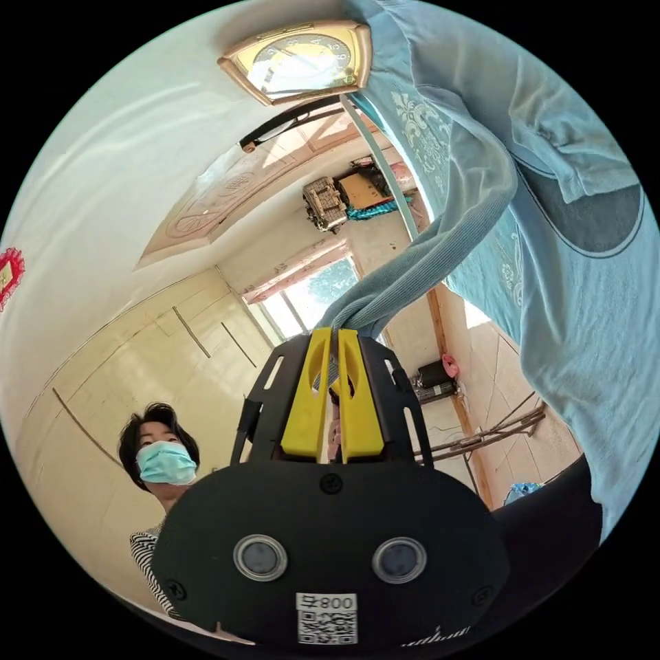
I need the actual distance from pixel (216, 403) to pixel (423, 309), not the on-screen one.
(A) 1.96 meters
(B) 4.92 meters
(C) 3.10 meters
(D) 1.23 meters
Answer: (B)
Say how far pixel (176, 397) is from pixel (449, 372).
(A) 2.66 meters
(B) 26.90 meters
(C) 12.43 meters
(D) 5.75 meters
Answer: (D)
Which is further into the scene, pixel (449, 372) or pixel (216, 403)?
(A) pixel (216, 403)
(B) pixel (449, 372)
Answer: (B)
Please tell me the depth of pixel (279, 309) as seen from the camera.
(A) 5.03 meters
(B) 3.48 meters
Answer: (A)
What's the depth of pixel (430, 336) in this frame?
(A) 7.70 meters
(B) 12.76 meters
(C) 2.81 meters
(D) 4.65 meters
Answer: (D)
How far away does pixel (423, 309) sit from the point where this was shot?
(A) 4.32 meters
(B) 19.84 meters
(C) 9.25 meters
Answer: (A)
What's the depth to pixel (430, 332)?
(A) 3.27 meters
(B) 4.58 meters
Answer: (B)
Depth estimate for pixel (176, 397), please.
(A) 2.38 meters
(B) 15.25 meters
(C) 4.42 meters
(D) 8.21 meters
Answer: (A)
